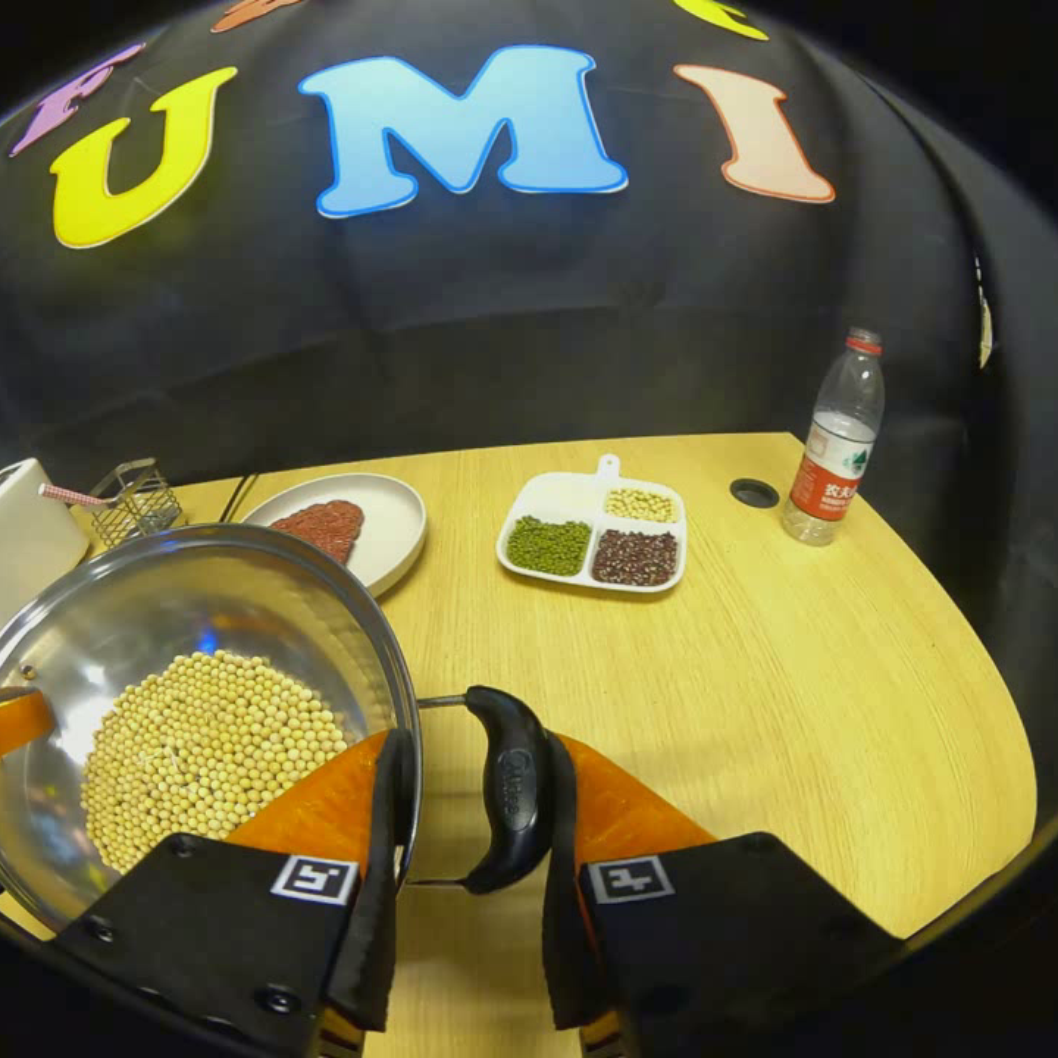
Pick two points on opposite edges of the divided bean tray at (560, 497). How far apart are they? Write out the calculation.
Real span ≈ 16.6 cm
Opposite edges: (511, 506), (687, 534)
Span in pixels = √((687 - 511)² + (534 - 506)²) = 178 px
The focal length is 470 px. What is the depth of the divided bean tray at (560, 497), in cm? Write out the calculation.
Distance from the camera = focal length · real span / span in pixels = 470 · 16.6 / 178 = 43.8 cm
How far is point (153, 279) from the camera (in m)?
0.43
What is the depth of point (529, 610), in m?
0.36
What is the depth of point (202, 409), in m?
0.57
